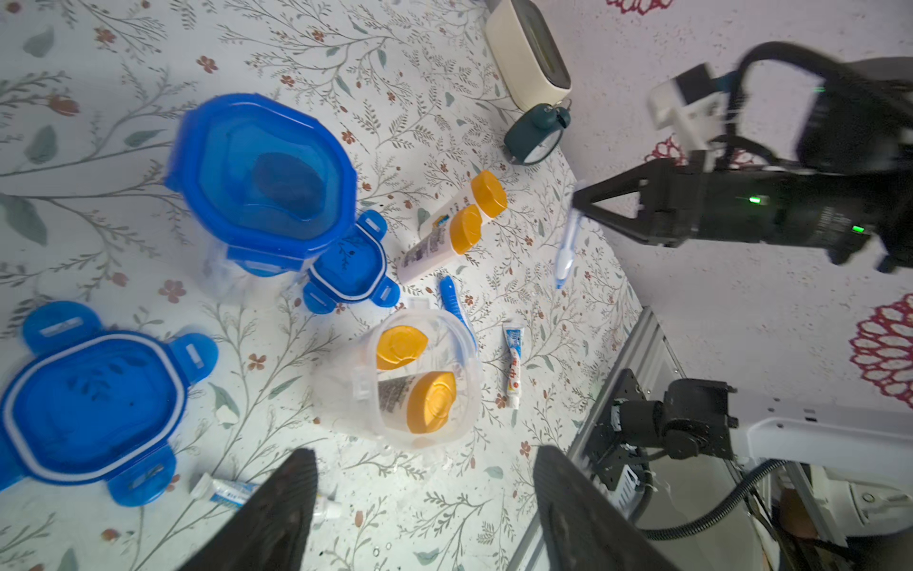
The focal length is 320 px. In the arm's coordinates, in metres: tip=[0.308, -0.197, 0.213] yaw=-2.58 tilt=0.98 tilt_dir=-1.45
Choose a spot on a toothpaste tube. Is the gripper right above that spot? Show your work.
Toothpaste tube: pixel (511, 328)
Going straight down, the gripper lands at: (297, 435)
Gap right in the image ≈ 0.248 m
Gap up in the image ≈ 0.114 m
Image right, in the arm's axes = (cos(yaw), sin(yaw)) = (cos(-2.58), sin(-2.58)) = (-0.846, -0.533)
Image up, in the arm's axes = (-sin(yaw), cos(yaw)) = (0.533, -0.846)
Move = gap right × image right + gap up × image up = 0.248 × (-0.846, -0.533) + 0.114 × (0.533, -0.846) = (-0.149, -0.229) m
Target = tip + move = (0.308, -0.197) + (-0.149, -0.229) = (0.159, -0.426) m
Length of the move = √((-0.149)² + (-0.229)²) = 0.273 m
Lined up (within 0.02 m)? 0.273 ≥ 0.02, so no
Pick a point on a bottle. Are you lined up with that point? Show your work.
Bottle: pixel (454, 236)
Going straight down, the gripper lands at: (297, 435)
Gap right in the image ≈ 0.089 m
Gap up in the image ≈ 0.149 m
Image right, in the arm's axes = (cos(yaw), sin(yaw)) = (cos(-2.58), sin(-2.58)) = (-0.846, -0.533)
Image up, in the arm's axes = (-sin(yaw), cos(yaw)) = (0.533, -0.846)
Move = gap right × image right + gap up × image up = 0.089 × (-0.846, -0.533) + 0.149 × (0.533, -0.846) = (0.004, -0.173) m
Target = tip + move = (0.308, -0.197) + (0.004, -0.173) = (0.312, -0.370) m
Length of the move = √(0.004² + (-0.173)²) = 0.173 m
Lined up (within 0.02 m)? 0.173 ≥ 0.02, so no
